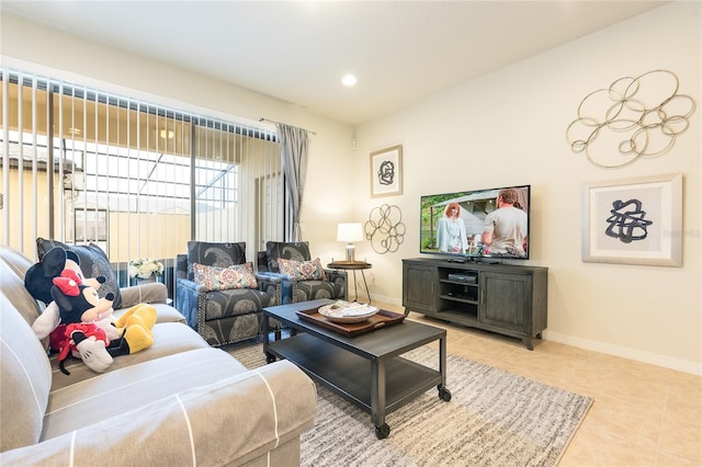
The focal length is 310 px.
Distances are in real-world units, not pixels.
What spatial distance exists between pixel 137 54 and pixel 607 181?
4505 mm

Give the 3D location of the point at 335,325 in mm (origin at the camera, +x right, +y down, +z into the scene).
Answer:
(-97, 560, 1904)

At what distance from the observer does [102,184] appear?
306 cm

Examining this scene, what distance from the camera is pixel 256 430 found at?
76cm

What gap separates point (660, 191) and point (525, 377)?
5.89ft

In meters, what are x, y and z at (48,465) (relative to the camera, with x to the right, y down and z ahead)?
(-0.51, 0.39, 0.53)

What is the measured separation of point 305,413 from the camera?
2.80ft

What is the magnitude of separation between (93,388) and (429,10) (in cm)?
310

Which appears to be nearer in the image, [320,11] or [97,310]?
[97,310]

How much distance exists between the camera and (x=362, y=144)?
4.93 m

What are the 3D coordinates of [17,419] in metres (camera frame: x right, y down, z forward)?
(-0.70, 0.39, 0.65)

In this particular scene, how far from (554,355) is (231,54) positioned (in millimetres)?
4054

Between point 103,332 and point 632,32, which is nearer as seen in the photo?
point 103,332

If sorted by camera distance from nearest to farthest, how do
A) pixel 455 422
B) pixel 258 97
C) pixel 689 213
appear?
pixel 455 422 → pixel 689 213 → pixel 258 97

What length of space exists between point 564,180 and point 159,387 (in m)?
3.39

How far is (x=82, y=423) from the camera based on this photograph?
92 cm

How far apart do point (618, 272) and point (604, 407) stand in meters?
1.29

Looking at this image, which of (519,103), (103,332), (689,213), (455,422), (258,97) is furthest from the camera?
(258,97)

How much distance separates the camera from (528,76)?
3.14m

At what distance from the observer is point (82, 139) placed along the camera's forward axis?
9.70 ft

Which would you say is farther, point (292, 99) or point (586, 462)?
point (292, 99)

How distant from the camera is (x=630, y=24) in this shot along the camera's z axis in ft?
8.44

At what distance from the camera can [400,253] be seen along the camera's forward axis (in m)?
4.37
